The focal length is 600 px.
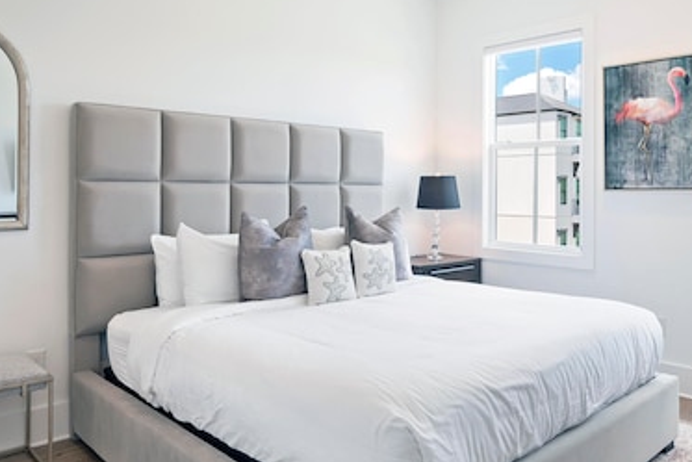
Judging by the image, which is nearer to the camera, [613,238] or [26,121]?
[26,121]

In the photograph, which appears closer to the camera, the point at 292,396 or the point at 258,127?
the point at 292,396

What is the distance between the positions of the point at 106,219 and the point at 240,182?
0.80 m

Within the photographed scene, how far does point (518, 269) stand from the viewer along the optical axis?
4.49 metres

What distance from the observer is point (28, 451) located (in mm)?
3098

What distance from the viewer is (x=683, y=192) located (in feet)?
11.5

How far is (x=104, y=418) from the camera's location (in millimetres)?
2839

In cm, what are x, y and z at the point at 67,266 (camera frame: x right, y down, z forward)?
(-140, 17, 323)

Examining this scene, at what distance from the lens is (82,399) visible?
10.1 ft

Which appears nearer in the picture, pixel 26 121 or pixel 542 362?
pixel 542 362

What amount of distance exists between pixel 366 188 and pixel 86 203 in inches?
75.1

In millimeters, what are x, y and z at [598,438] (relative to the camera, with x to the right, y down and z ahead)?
(964, 787, 2248)

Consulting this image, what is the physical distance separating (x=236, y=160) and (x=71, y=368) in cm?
138

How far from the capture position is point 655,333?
2.73 m

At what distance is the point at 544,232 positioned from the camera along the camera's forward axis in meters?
4.46

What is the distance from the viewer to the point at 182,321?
2.68 meters

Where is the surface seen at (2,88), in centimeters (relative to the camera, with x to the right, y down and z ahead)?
(-160, -68, 297)

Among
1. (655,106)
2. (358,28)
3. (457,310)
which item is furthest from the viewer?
(358,28)

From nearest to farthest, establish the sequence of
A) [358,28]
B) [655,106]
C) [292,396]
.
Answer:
[292,396] → [655,106] → [358,28]

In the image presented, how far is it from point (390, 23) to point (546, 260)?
220 cm

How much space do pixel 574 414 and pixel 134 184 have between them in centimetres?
241

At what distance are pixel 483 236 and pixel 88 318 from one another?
9.51 ft

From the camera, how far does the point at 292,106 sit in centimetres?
407
